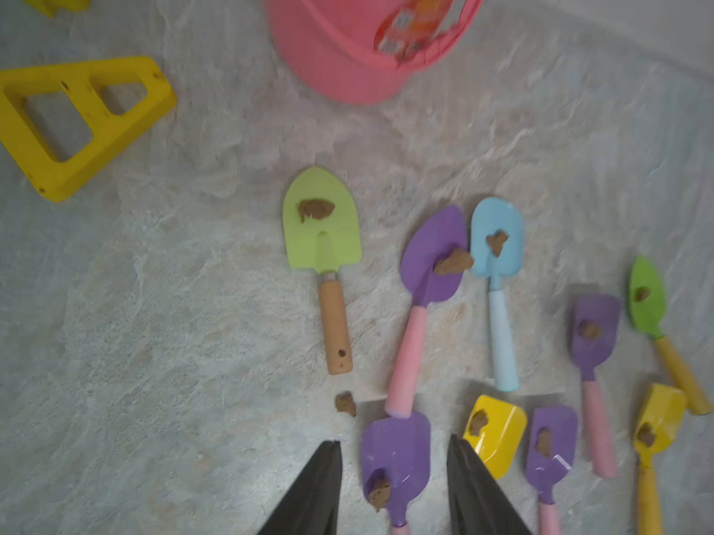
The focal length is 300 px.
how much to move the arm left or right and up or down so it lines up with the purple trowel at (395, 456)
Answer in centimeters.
Left 0.1 centimeters, down 18.7 centimeters.
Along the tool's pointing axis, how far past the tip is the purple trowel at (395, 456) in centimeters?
12.7 centimeters.
